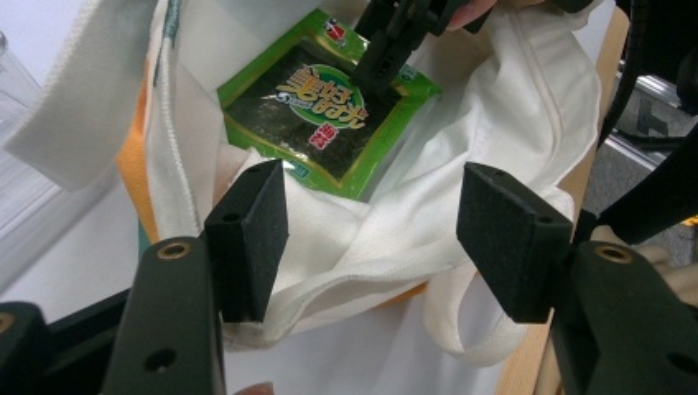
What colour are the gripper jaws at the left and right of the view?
They are black.

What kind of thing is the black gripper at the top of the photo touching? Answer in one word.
packet

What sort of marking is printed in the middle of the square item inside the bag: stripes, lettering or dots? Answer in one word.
lettering

What's the z-distance of the spot at pixel (247, 277) from the camera?
7.8 cm

Could you estimate how far the spot at pixel (364, 344) is from the camera?
19.2 cm

What's the depth to the spot at pixel (63, 206)?
18.6 cm

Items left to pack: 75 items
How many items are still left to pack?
75 items

